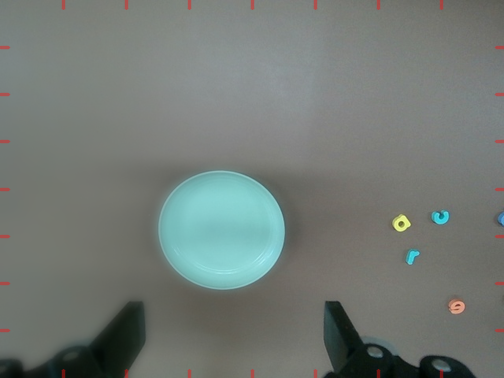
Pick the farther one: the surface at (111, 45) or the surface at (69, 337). Measured from the camera, the farther of the surface at (111, 45) and the surface at (69, 337) is the surface at (69, 337).
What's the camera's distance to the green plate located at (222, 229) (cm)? Relative to the camera, the green plate located at (222, 229) sits at a depth of 50.0 centimeters.
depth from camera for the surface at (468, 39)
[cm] The estimated depth of the surface at (468, 39) from the camera is 44.4 centimeters.
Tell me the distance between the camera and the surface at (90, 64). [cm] Seen from the camera, the surface at (90, 64) lies at a depth of 44.1 centimeters.
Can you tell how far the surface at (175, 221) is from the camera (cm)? The surface at (175, 221) is at a depth of 48.9 centimeters.
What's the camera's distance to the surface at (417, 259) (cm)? The z-distance from the camera to the surface at (417, 259) is 52.3 centimeters.
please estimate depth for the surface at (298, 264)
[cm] Relative to the camera, the surface at (298, 264) sits at a depth of 52.1 centimeters.
